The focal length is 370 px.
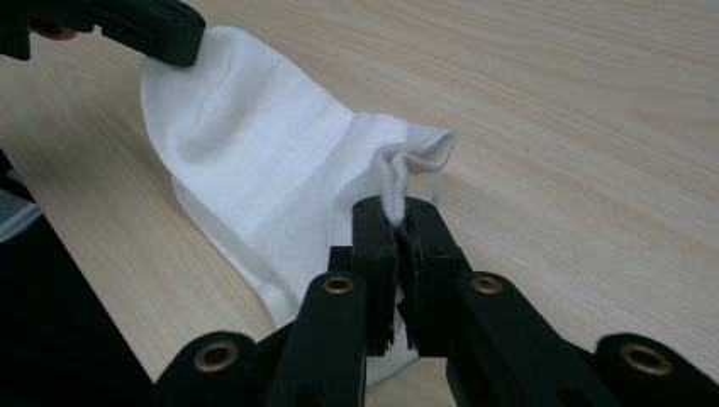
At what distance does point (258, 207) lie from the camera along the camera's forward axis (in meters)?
0.171

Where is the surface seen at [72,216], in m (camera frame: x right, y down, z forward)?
(-0.166, 0.008, 0.212)

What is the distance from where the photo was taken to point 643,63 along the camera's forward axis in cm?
20.0

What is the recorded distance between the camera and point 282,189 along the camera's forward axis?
172 mm

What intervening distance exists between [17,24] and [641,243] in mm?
266

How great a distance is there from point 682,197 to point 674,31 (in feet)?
0.376

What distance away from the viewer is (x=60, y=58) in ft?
1.014

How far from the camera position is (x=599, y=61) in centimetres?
20.6

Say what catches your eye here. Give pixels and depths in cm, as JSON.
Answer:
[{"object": "sock", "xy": [261, 144], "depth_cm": 18.3}]

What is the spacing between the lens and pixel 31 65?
1.018ft

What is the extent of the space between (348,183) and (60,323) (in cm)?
24.5

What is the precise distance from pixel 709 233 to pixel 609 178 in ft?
0.133

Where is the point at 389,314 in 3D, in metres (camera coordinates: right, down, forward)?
(0.007, 0.024, 0.079)

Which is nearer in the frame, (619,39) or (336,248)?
(336,248)

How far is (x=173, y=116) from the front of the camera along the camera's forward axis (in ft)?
0.595

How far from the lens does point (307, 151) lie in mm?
177

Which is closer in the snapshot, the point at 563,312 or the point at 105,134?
the point at 563,312

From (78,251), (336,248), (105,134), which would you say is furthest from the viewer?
(105,134)
